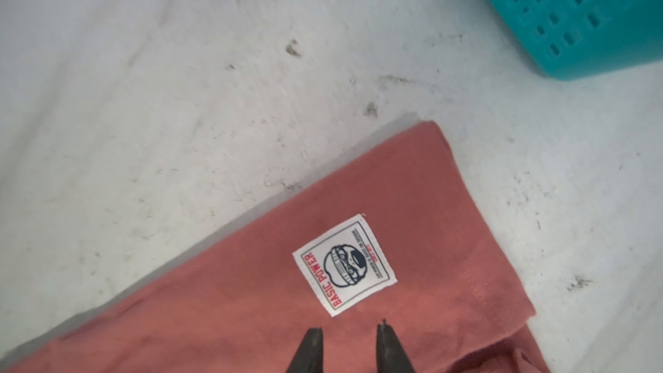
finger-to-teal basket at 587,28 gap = 155 mm.
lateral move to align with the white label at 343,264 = Left: 3 mm.
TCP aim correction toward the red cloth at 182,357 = Left: 92 mm / down: 46 mm.
